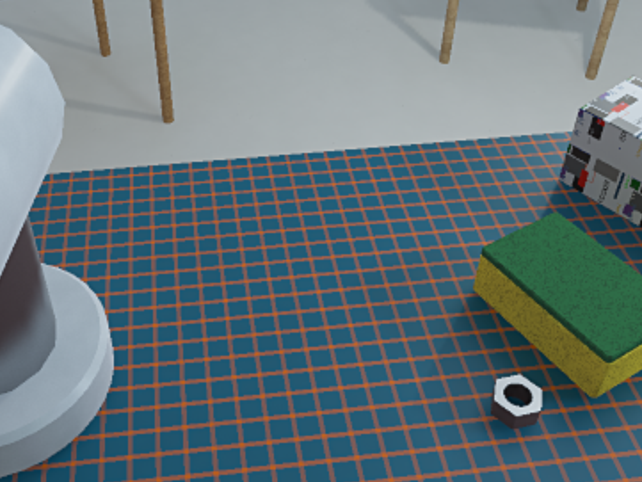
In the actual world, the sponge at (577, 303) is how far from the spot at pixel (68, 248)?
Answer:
342 mm
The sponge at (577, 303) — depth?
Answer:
502 mm
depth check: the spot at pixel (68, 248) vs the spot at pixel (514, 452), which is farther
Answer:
the spot at pixel (68, 248)
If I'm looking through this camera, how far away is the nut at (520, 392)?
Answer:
495 mm
